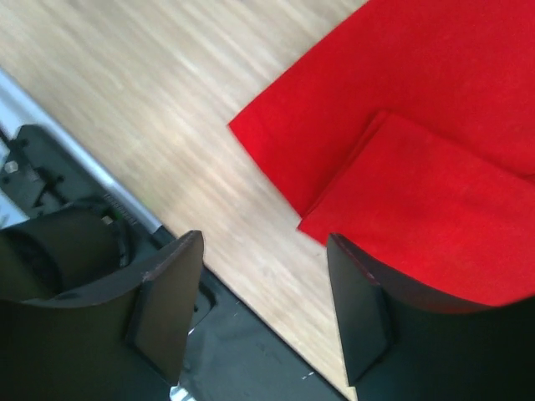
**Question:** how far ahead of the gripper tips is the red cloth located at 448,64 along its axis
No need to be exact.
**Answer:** Approximately 0.08 meters.

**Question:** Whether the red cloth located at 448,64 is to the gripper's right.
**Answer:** Yes.

